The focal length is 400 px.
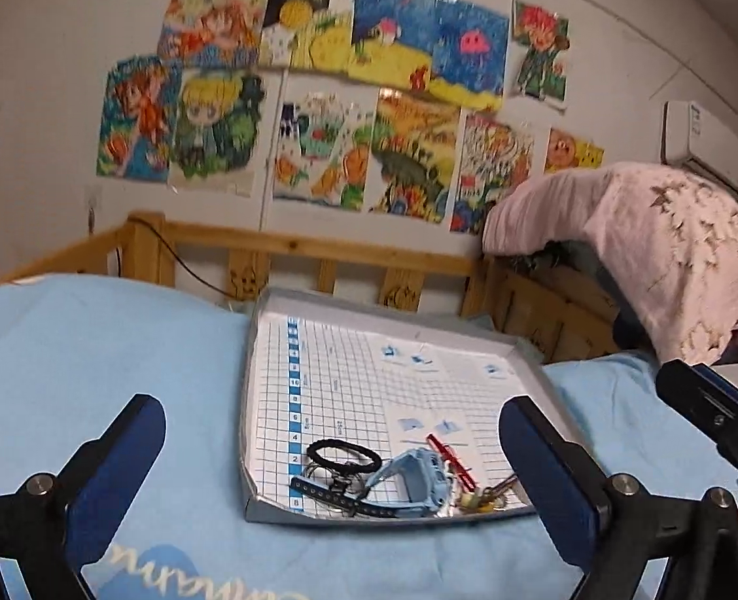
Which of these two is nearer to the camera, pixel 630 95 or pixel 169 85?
pixel 169 85

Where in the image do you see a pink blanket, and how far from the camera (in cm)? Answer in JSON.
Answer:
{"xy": [666, 235], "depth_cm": 55.2}

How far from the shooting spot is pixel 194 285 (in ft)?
3.607

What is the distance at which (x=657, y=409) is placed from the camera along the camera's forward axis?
0.445 m

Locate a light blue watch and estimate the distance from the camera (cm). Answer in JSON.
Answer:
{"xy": [415, 479], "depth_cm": 28.0}

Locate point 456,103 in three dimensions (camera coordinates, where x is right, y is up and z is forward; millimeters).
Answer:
(275, 584, 1092)

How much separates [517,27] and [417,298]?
3.154 feet

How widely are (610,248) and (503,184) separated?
613 mm

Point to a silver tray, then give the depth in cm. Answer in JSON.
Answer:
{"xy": [267, 326], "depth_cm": 40.8}

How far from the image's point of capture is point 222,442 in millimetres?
275

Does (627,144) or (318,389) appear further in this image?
(627,144)

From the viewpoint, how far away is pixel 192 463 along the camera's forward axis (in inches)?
9.81

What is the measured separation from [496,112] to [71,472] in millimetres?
1310

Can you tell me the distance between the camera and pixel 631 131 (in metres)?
1.215

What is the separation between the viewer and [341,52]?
988 millimetres

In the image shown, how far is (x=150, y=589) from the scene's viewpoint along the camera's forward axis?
160mm

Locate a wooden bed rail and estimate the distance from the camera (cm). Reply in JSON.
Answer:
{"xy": [339, 254], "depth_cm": 113.1}

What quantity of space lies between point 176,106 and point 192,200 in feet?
0.930

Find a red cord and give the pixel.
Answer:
[449,457]

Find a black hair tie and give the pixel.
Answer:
(343,454)

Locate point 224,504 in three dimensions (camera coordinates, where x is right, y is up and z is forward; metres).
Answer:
(-0.097, -0.143, 0.240)

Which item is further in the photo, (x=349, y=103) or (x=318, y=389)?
(x=349, y=103)

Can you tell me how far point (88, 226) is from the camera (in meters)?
1.012
